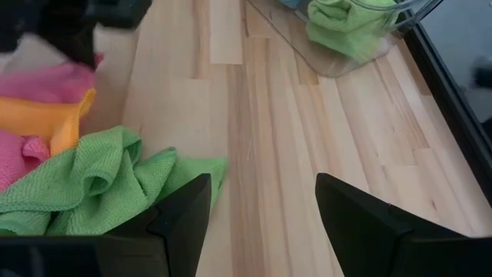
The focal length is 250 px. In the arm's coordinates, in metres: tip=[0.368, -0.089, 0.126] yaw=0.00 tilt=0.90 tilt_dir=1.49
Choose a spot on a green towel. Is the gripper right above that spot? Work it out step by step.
Green towel: at (91, 185)
Going straight down, the gripper lands at: (241, 235)
Error right in the picture ~ -0.115 m
Error up in the picture ~ 0.024 m
Picture right, in the arm's axes = (cos(yaw), sin(yaw)) = (cos(0.00), sin(0.00)) = (1.000, 0.000)
Picture up, in the arm's axes = (-sin(yaw), cos(yaw)) = (0.000, 1.000)
Move = error right * picture right + error up * picture up = -0.115 * (1.000, 0.000) + 0.024 * (0.000, 1.000) = (-0.115, 0.024) m
Goal = tip + move = (0.368, -0.089) + (-0.115, 0.024) = (0.253, -0.065) m
Length of the move = sqrt((-0.115)**2 + 0.024**2) = 0.117 m
Lined up (within 0.02 m)? 0.117 >= 0.02, so no
